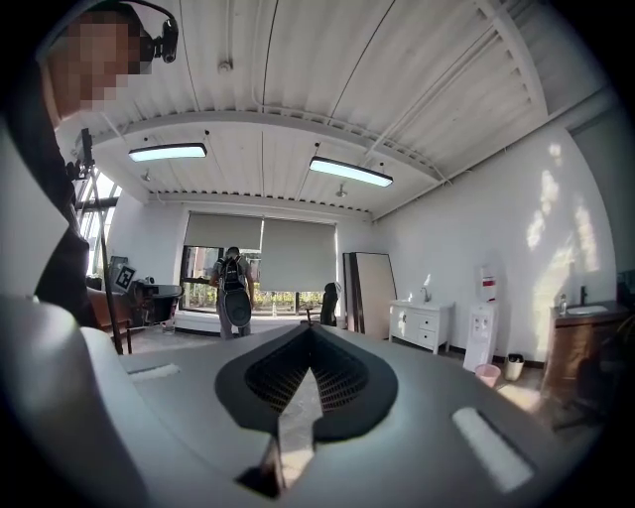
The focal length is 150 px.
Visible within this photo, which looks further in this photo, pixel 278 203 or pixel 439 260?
pixel 278 203

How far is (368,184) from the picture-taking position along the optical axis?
2.581 meters

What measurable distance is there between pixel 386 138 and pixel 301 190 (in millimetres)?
1816

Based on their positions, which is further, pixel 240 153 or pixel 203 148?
pixel 240 153

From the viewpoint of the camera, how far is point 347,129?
1475 mm

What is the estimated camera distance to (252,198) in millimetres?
3034

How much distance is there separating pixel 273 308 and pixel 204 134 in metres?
3.200

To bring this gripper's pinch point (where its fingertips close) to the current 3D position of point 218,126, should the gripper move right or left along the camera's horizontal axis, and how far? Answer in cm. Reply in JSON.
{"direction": "left", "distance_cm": 99.5}

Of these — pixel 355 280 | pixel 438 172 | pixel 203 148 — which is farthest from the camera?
pixel 355 280

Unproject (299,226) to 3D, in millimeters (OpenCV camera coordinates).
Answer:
(-338, -579, 3517)

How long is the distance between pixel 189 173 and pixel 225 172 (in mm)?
735

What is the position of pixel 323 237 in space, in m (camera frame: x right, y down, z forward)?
(0.257, -0.329, 3.636)

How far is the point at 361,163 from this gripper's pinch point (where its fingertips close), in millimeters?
2308

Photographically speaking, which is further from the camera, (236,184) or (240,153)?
(236,184)

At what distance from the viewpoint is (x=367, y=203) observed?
3.353 m

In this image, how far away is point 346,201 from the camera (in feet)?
10.871

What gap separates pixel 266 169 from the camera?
2226 mm

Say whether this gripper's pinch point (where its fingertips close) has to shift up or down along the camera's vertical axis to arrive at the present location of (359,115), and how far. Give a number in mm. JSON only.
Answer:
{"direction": "up", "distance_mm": 1538}

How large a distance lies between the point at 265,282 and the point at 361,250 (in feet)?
7.837

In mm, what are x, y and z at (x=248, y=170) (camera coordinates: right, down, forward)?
(-1076, -1347, 2208)

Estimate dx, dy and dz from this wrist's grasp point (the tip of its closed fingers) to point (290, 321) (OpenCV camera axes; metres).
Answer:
(-0.465, 1.393, 2.766)

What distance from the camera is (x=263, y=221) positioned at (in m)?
3.317

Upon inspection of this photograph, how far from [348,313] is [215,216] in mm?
3670

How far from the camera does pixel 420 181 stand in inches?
88.68

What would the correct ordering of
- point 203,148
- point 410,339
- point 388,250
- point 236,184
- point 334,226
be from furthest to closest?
point 334,226
point 388,250
point 236,184
point 410,339
point 203,148

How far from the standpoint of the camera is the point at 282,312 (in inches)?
122.77

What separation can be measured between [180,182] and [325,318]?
3.826 m
